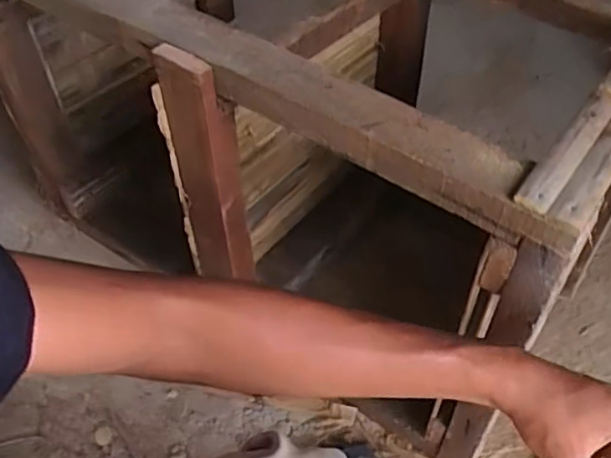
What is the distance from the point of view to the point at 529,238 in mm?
460

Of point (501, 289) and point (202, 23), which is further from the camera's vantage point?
point (202, 23)

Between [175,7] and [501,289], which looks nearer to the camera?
[501,289]

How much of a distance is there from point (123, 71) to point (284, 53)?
1.627ft

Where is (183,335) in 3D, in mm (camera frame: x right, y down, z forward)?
(-74, 67, 404)

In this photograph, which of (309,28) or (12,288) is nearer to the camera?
(12,288)

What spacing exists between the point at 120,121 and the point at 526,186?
32.35 inches

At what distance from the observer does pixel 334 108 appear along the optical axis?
1.738ft

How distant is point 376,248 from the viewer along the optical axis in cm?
99.8

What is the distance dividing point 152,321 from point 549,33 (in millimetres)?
1161

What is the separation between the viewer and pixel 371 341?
42.2 centimetres

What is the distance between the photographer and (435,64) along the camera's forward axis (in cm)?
145.7

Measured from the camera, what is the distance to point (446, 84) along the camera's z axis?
1487 millimetres

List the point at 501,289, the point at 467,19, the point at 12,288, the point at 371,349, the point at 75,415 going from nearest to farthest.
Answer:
the point at 12,288 → the point at 371,349 → the point at 501,289 → the point at 75,415 → the point at 467,19

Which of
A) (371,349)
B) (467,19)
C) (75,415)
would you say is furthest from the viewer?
(467,19)

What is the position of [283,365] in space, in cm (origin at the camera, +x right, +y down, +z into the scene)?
(-1.3, 9.1, 42.3)

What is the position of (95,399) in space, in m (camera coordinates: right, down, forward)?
(-0.280, 0.233, 0.895)

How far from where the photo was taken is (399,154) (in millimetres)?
500

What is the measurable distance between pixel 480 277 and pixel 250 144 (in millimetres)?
370

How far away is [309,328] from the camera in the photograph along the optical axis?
421 millimetres

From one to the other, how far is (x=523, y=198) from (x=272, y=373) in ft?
0.722

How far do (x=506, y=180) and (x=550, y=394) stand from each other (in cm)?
16.6

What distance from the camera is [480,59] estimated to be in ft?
4.610
